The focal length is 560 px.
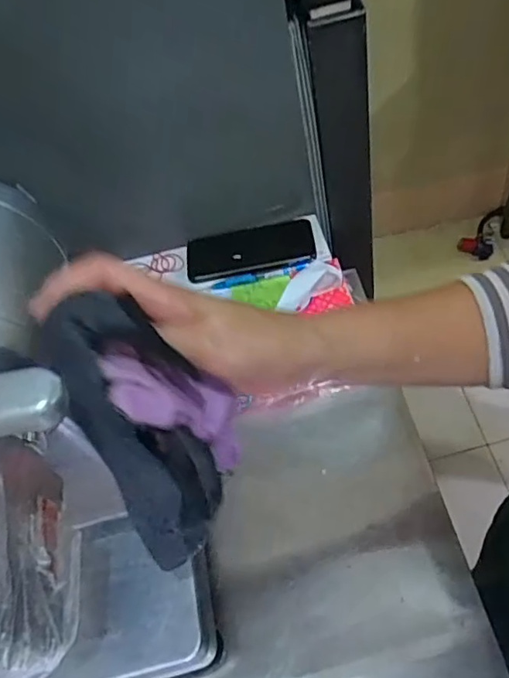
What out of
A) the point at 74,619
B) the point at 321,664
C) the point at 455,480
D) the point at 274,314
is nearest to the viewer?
the point at 274,314

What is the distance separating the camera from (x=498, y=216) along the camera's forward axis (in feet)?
5.449

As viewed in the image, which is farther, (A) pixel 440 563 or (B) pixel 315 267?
(B) pixel 315 267

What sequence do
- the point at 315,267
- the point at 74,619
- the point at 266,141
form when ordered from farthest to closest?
the point at 266,141 → the point at 315,267 → the point at 74,619

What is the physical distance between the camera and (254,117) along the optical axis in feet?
2.290

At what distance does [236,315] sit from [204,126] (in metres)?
0.462

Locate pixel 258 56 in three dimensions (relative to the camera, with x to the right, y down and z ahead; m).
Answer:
(0.009, -0.295, 0.619)

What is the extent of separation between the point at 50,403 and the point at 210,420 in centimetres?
12.3

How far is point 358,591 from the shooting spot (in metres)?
0.556

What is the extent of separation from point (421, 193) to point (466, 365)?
1.565m

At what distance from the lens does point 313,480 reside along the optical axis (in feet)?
2.239

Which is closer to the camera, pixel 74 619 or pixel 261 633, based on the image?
pixel 74 619

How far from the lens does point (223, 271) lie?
0.717 meters

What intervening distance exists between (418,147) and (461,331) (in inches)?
61.77

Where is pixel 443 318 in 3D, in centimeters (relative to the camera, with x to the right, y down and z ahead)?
(12.6, -1.3, 35.9)

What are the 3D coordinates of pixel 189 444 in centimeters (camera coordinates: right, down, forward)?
(-3.7, 6.4, 33.3)

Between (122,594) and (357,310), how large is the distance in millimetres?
394

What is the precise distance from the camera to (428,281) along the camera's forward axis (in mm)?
1610

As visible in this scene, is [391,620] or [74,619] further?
[391,620]

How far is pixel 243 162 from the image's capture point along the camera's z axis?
759 millimetres

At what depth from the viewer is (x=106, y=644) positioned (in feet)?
1.729

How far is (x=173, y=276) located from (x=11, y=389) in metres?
0.502

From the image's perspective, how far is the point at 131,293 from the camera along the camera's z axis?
324 mm
